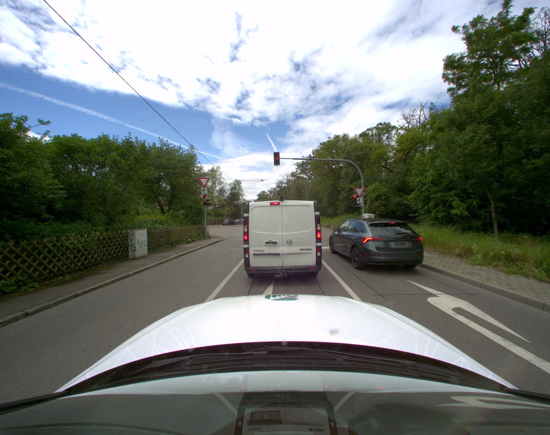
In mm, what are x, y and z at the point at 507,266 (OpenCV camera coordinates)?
(5521, 1188, 4963)

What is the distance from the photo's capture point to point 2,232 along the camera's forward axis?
18.8ft

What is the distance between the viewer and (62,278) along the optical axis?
5447mm

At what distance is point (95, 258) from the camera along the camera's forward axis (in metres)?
6.51

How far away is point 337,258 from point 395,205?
13478 millimetres

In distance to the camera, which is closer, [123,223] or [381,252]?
[381,252]

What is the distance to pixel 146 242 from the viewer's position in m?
8.33

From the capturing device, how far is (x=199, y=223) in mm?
15972

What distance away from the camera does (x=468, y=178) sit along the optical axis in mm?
11145

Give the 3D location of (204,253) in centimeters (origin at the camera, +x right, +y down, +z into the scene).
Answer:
(-342, 169, 944)

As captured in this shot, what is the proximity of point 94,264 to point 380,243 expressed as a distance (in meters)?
8.88

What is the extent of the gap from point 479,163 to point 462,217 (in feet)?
11.0

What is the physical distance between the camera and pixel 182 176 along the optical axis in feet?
51.1

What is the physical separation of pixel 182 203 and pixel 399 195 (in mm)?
18129

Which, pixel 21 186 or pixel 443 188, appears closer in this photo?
pixel 21 186

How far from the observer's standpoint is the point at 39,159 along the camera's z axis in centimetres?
516

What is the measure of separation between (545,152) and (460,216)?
156 inches

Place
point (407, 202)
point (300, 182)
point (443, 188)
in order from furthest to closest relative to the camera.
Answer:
point (300, 182) → point (407, 202) → point (443, 188)

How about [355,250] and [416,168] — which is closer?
[355,250]

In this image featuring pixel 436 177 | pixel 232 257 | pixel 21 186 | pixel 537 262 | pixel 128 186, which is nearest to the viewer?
pixel 21 186

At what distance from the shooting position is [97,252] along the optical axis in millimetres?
7032

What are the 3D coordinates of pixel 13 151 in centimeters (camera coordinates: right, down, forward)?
(-603, -145, 468)

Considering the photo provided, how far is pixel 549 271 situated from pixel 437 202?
33.2 ft
